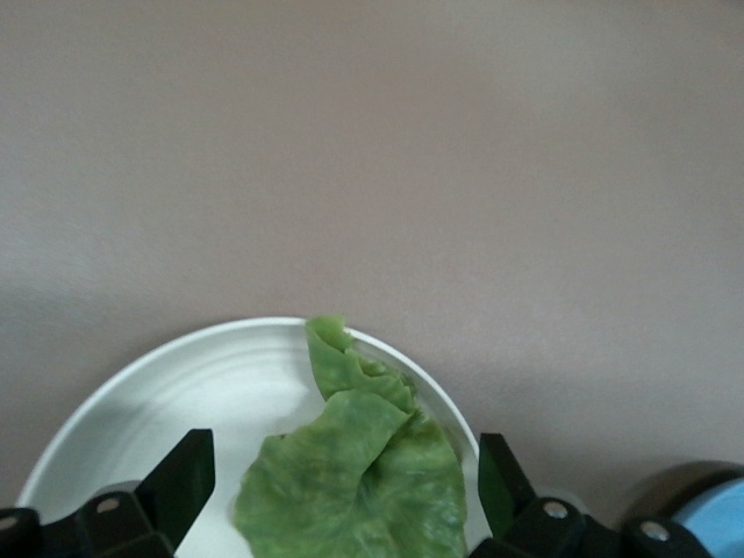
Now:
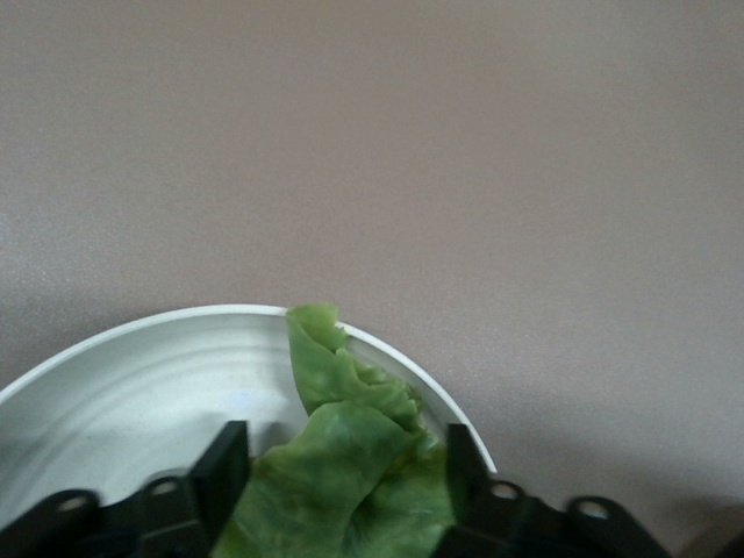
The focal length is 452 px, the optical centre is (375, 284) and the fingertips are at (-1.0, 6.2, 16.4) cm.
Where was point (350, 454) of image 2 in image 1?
[358, 430]
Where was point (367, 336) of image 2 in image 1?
[369, 338]
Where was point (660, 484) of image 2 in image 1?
[619, 447]
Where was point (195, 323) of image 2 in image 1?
[233, 334]
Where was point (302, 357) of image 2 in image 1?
[318, 357]
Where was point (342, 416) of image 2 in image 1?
[351, 401]
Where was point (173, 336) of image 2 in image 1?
[216, 344]
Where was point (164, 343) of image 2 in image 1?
[209, 349]
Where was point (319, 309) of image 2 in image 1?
[330, 319]
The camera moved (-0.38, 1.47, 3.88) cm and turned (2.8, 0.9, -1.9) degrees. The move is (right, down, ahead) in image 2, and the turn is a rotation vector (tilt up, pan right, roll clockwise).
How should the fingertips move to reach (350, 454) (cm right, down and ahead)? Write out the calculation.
Same point in image 1: (358, 430)
Lens distortion: small
Without the rotation = (358, 430) rotated by (-2.8, -0.9, 1.9) degrees = (345, 454)
Shift in x = 345 - 350 = -5 px, too small to triangulate
Depth ≈ 14.8 cm
Right of the camera = (x - centre x) × depth / focal length = (350 - 375) × 14.8 / 452 = -0.8 cm
Down from the camera = (y - centre y) × depth / focal length = (454 - 284) × 14.8 / 452 = 5.6 cm
From the fingertips = (right, down, depth) - fingertips = (-0.8, 5.6, 14.8) - (-1.0, 6.2, 16.4) = (0.2, -0.6, -1.6) cm
Between the fingers? yes
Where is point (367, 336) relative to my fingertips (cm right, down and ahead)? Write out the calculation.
Same point in image 1: (369, 338)
Lens distortion: small
Without the rotation = (369, 338) rotated by (-2.8, -0.9, 1.9) degrees = (360, 360)
Shift in y = 360 - 336 = 24 px
Pixels from centre = 360 - 284 = 76 px
Depth = (focal length × move down - pixels from centre × move ahead) / shift = (452 × 1.47 - 76 × 3.88) / 24 = (664.44 - 294.88) / 24 = 369.56 / 24 = 15.4 cm
Right of the camera = (x - centre x) × depth / focal length = (367 - 375) × 15.4 / 452 = -0.3 cm
Down from the camera = (y - centre y) × depth / focal length = (336 - 284) × 15.4 / 452 = 1.8 cm
From the fingertips = (right, down, depth) - fingertips = (-0.3, 1.8, 15.4) - (-1.0, 6.2, 16.4) = (0.7, -4.4, -1.0) cm
Between the fingers? no
